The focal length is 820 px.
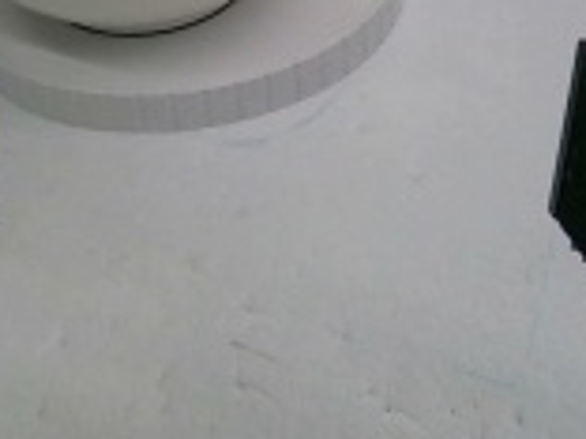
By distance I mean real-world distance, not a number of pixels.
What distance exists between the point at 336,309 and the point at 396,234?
0.03 metres

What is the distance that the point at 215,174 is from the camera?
23.4 centimetres

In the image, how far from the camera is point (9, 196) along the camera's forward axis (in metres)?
0.23

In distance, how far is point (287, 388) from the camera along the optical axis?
18.6cm

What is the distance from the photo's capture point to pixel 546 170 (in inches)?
9.17

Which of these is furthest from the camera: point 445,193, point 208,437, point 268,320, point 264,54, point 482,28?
point 482,28

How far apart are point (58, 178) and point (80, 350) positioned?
62 mm

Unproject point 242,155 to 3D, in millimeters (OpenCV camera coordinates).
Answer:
(-15, -19, 239)

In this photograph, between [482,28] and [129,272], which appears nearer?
[129,272]

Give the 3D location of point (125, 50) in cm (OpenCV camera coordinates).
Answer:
(-5.4, -5.4, 25.4)

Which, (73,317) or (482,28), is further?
(482,28)

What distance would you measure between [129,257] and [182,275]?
0.02m

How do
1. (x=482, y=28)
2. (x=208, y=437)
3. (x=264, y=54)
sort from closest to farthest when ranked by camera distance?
(x=208, y=437) → (x=264, y=54) → (x=482, y=28)

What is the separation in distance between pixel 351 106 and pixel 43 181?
0.316 feet

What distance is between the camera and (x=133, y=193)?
0.23 m

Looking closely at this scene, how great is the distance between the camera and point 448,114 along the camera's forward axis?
25.2 centimetres

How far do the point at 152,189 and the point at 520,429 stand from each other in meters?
0.11

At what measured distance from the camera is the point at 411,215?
0.726 feet

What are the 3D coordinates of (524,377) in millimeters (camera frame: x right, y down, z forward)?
(49, 34, 187)

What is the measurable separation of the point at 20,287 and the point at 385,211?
9.8 centimetres

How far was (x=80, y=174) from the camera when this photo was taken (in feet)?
0.77

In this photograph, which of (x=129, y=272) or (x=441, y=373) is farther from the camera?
(x=129, y=272)

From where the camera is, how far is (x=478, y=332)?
0.642 feet
